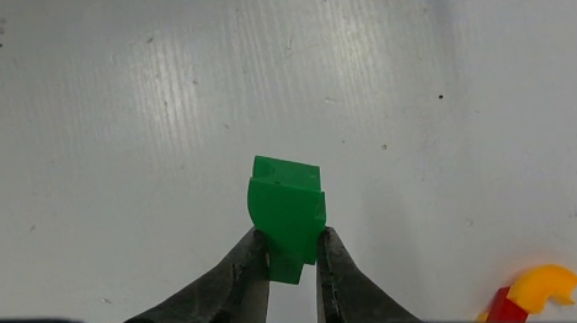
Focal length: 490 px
I'd like to know the distance between the curved orange lego at (550, 281) and the green lego at (284, 189). Report lengths in centimetres. Leave out the unit.
=> 19.2
To pick up the green lego at (284, 189), how wide is it across in centimetres? Leave out the unit.
=> 2.1
How far into the scene is the curved orange lego at (550, 281), counting from the camera in centimetres? Leave out the unit.
=> 25.9
I want to know how far the green lego at (284, 189) is from the camera. Report lengths in centimetres. Leave out the unit.
=> 13.6
How long is the green lego at (284, 189) in reality in centimetres? Leave out the unit.
=> 3.7
